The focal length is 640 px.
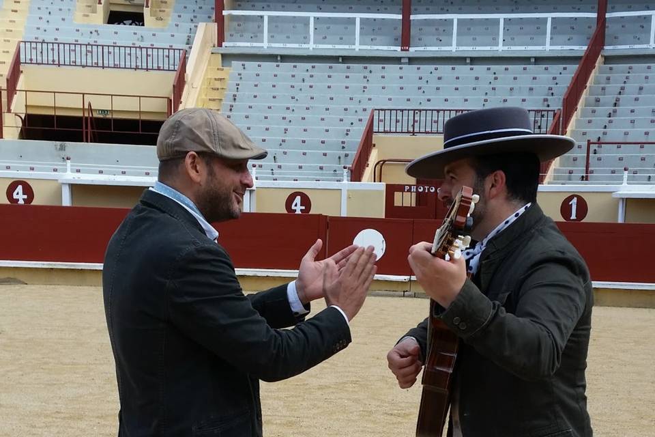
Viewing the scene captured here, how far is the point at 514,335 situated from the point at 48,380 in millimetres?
4733

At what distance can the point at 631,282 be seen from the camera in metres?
10.2

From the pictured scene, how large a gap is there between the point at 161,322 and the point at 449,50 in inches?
717

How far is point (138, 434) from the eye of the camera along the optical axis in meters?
1.62

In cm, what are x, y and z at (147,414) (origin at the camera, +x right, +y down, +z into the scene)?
(-45, 49, 159)

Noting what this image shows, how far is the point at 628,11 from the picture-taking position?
18047 millimetres

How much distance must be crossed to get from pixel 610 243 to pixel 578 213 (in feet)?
6.20

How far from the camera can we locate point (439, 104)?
16.8 m

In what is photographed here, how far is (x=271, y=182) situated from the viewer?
495 inches

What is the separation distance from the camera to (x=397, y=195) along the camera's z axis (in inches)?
506

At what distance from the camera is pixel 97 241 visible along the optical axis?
10859mm

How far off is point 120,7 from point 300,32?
702 centimetres

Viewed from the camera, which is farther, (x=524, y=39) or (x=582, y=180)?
(x=524, y=39)

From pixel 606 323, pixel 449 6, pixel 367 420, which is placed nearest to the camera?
pixel 367 420

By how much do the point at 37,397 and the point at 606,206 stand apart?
10500 millimetres

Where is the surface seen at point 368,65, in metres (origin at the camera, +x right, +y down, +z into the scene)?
(1.18, -4.45, 18.59)

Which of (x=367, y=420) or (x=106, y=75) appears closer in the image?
(x=367, y=420)

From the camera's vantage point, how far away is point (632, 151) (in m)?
14.5

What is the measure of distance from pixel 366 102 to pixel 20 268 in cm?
983

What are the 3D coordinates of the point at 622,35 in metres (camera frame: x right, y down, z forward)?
(8.38, -5.20, 18.16)

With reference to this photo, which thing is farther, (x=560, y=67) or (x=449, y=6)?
(x=449, y=6)

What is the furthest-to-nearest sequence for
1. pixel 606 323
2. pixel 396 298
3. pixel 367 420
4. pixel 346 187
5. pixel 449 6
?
1. pixel 449 6
2. pixel 346 187
3. pixel 396 298
4. pixel 606 323
5. pixel 367 420

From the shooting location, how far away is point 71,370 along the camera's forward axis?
5430 millimetres
